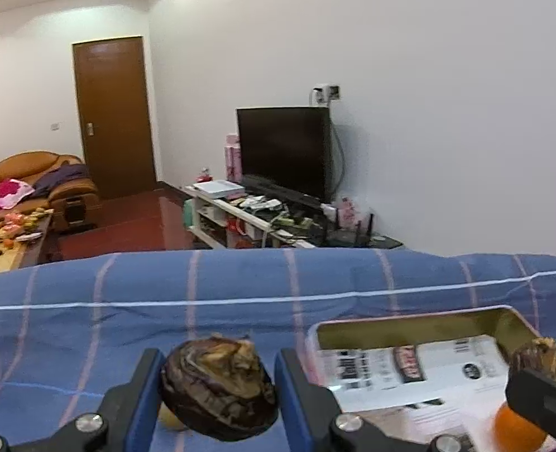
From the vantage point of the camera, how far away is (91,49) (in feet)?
10.834

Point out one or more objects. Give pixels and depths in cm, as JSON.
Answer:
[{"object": "dark brown fruit", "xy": [220, 393], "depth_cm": 9.1}, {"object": "tin box", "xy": [407, 323], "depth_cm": 25.4}, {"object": "blue-clothed counter", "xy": [172, 293], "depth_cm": 28.4}]

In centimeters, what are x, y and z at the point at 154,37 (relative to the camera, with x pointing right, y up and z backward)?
(-137.8, 237.5, -354.4)

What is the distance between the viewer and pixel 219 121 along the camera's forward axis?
2634mm

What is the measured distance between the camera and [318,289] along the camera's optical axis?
293mm

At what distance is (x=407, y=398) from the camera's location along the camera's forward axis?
223 mm

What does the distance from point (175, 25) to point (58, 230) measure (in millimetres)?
2345

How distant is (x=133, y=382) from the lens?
0.278ft

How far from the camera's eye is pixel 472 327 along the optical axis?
265 mm

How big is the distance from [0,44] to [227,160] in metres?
3.281

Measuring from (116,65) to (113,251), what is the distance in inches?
100.56

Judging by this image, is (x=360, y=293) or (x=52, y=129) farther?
(x=52, y=129)

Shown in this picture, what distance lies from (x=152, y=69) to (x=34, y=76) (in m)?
1.465

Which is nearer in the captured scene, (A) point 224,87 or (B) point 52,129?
(A) point 224,87

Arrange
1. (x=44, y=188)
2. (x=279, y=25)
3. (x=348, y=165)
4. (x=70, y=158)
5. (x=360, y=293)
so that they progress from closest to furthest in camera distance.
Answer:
(x=360, y=293), (x=348, y=165), (x=279, y=25), (x=44, y=188), (x=70, y=158)

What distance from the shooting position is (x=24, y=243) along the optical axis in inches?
55.78

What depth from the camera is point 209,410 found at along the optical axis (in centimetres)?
8.8

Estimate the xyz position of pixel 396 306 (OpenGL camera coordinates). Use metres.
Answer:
(0.108, -0.068, -0.287)
